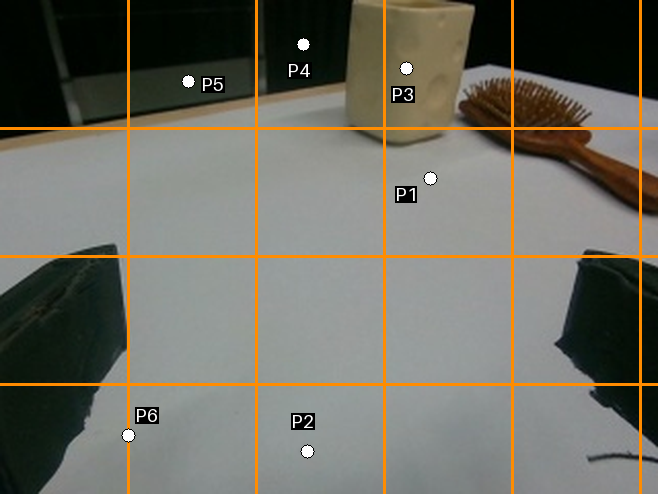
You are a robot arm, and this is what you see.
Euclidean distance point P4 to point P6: 215.6 centimeters.
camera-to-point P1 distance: 35.6 centimeters.
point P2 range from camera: 15.8 centimeters.
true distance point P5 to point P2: 183.4 centimeters.
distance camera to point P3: 36.7 centimeters.
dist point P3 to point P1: 9.3 centimeters.
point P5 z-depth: 174.5 centimeters.
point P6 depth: 15.8 centimeters.
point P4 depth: 206.3 centimeters.
